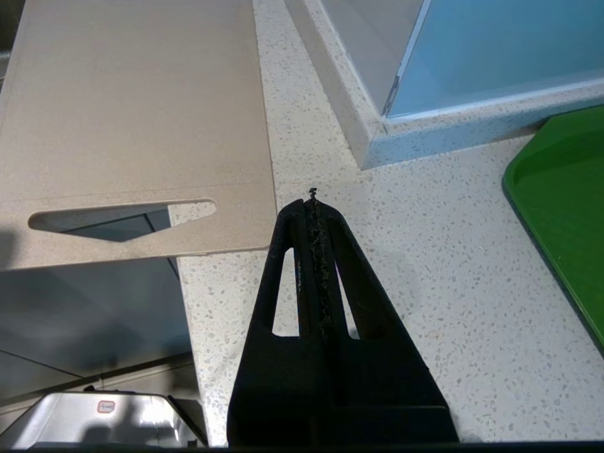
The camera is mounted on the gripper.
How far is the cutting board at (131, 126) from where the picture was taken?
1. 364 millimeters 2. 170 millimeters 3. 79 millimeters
1
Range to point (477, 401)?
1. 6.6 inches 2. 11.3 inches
2
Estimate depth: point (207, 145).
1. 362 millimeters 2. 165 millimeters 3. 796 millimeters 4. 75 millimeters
1
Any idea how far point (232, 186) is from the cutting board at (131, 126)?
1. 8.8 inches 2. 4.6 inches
2
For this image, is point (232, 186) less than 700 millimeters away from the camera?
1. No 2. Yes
2
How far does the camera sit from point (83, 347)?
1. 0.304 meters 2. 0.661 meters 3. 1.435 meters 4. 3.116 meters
2
